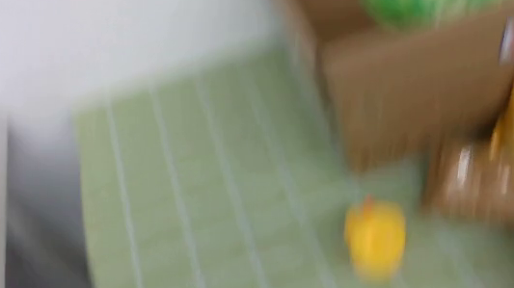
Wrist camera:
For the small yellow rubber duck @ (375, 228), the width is 4.5cm.
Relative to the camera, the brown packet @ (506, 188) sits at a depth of 42.2cm.
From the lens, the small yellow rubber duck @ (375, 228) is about 41.7cm away.
